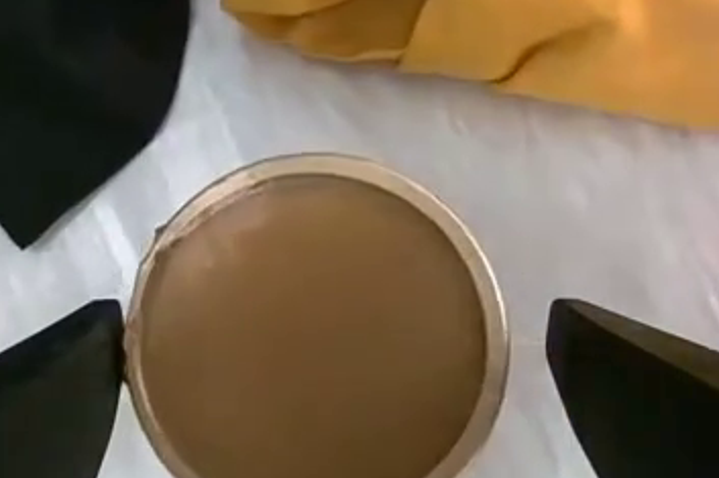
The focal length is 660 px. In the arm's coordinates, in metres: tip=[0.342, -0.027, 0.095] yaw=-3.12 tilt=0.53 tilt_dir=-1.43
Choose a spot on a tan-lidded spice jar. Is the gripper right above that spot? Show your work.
Tan-lidded spice jar: pixel (316, 344)
Where the gripper would land: (343, 326)
Offset right in the picture ≈ -0.004 m
Offset up in the picture ≈ -0.003 m
Picture right, in the arm's axes = (cos(yaw), sin(yaw)) = (cos(-3.12), sin(-3.12)) = (-1.000, -0.022)
Picture up, in the arm's axes = (-sin(yaw), cos(yaw)) = (0.022, -1.000)
Move = offset right · picture right + offset up · picture up = -0.004 · (-1.000, -0.022) + (-0.003) · (0.022, -1.000) = (0.004, 0.003) m
New position = tip + move = (0.342, -0.027) + (0.004, 0.003) = (0.346, -0.024) m
Length of the move = √(0.004² + 0.003²) = 0.005 m
Lined up (within 0.02 m)? 0.005 < 0.02, so yes
